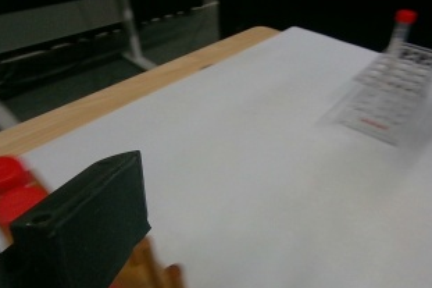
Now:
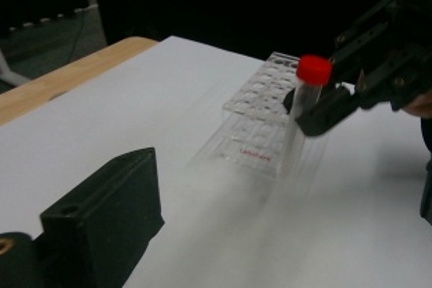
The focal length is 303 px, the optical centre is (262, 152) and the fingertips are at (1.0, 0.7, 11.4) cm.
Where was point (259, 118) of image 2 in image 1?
[382, 90]
